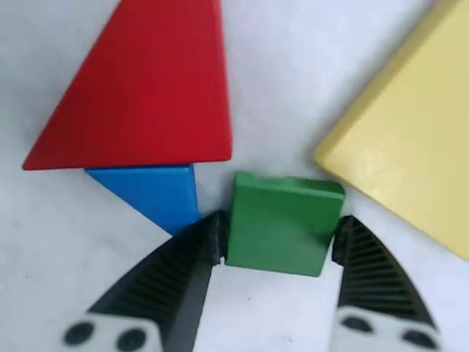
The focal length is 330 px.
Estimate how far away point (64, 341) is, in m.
0.072
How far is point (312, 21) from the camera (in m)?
0.098
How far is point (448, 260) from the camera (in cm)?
13.8
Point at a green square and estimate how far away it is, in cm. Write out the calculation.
Pixel: (281, 216)
Opposite edges: (229, 217), (334, 231)
Span in pixels = sqrt((334 - 229)^2 + (231 - 217)^2) = 106 px
Physical span: about 3.9 cm
Distance = focal length * physical span / span in pixels = 330 * 3.9 / 106 = 12.1 cm
